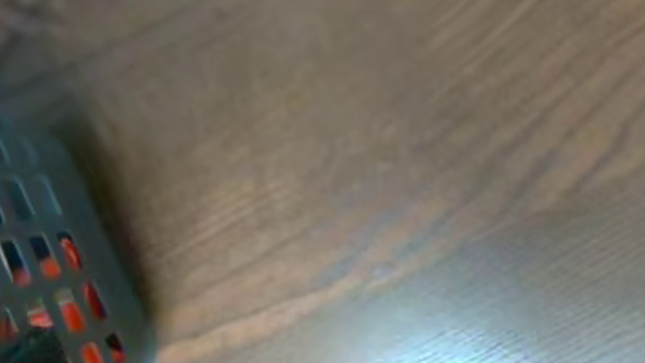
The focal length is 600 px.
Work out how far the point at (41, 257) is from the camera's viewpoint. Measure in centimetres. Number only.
37.5
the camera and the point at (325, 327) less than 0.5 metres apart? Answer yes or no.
yes
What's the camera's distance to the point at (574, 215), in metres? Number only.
0.336
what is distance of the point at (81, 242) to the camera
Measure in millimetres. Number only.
413
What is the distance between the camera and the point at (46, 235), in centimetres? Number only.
38.7
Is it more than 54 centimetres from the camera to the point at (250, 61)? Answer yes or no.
no
